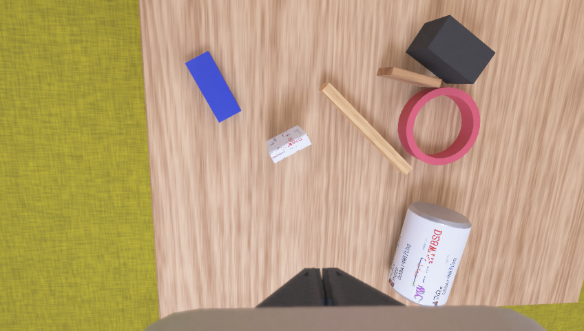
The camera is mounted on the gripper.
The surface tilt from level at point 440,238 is 21°.
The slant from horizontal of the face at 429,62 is 90°.
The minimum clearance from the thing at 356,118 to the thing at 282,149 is 1.8 inches.
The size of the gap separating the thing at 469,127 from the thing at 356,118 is 0.5 inches.
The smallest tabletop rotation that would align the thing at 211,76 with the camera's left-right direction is 63°.
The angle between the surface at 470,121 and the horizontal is 89°.
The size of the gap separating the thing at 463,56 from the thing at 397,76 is 0.5 inches.
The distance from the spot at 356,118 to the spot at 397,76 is 2.5 inches.
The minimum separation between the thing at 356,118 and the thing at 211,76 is 3.7 inches.
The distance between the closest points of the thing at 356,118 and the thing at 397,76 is 1.9 inches.
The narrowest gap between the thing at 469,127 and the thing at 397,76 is 0.2 inches.
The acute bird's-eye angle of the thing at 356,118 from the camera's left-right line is 44°.
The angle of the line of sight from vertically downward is 15°.
